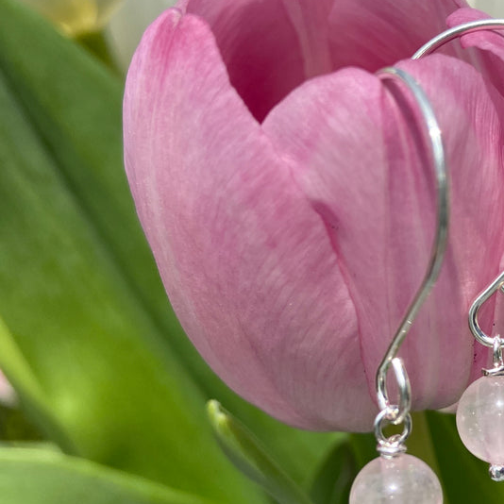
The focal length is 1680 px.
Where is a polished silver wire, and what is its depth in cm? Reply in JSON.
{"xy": [426, 287], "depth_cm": 13.3}
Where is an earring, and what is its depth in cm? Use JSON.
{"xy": [395, 474], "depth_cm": 14.3}
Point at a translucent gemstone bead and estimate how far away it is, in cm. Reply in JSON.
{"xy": [395, 502], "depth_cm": 14.3}
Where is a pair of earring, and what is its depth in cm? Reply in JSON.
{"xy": [496, 394], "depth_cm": 14.4}
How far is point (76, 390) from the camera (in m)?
0.188
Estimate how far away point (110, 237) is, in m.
0.194
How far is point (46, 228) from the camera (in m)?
0.185
